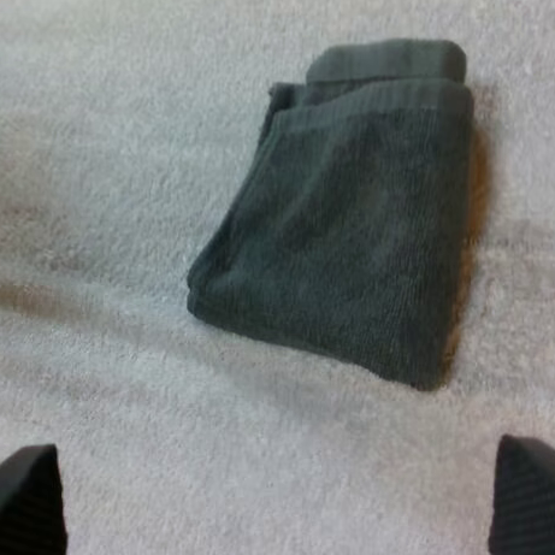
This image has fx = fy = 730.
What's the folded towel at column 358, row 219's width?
roughly 4.3in
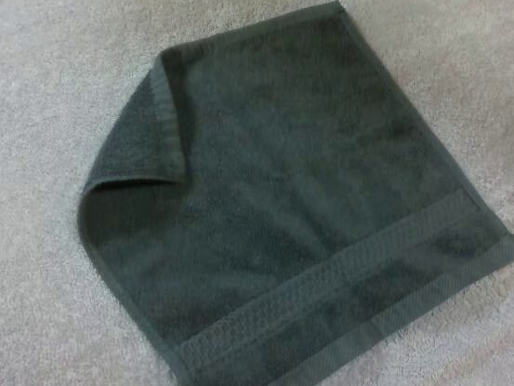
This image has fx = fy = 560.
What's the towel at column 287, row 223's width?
roughly 10.3in
